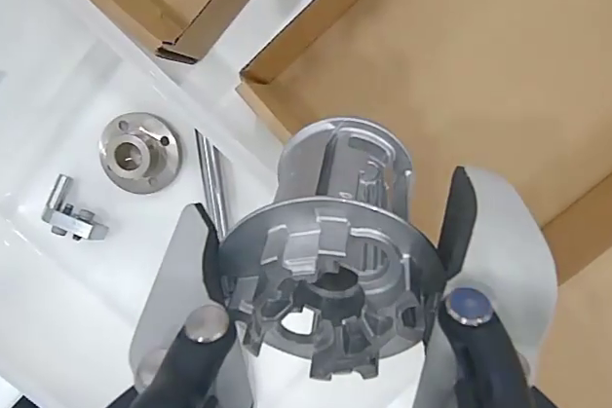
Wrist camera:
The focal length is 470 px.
Hooking the small bracket @ <67, 216> and towing it leftward across the picture would take it which way, away from the centre or toward the centre?
=> away from the centre
If a robot asked for the rightmost of the small bracket @ <67, 216> and the ribbed cylindrical housing @ <342, 253> picked the small bracket @ <67, 216>, did it make a mistake?
=> yes
Viewed upside down, would the ribbed cylindrical housing @ <342, 253> look higher in the photo than the round flange @ <137, 155>?
=> yes
If the robot grabbed the ribbed cylindrical housing @ <342, 253> when it meant to grab the round flange @ <137, 155>, did it err to the right or left?
=> right
If a level laser beam moves downward across the image from its top, which of the round flange @ <137, 155> or the ribbed cylindrical housing @ <342, 253> does it cross first?
=> the round flange
Assuming x increases rightward, does the round flange @ <137, 155> have a smaller x-coordinate than the image's centre pixel?
=> yes
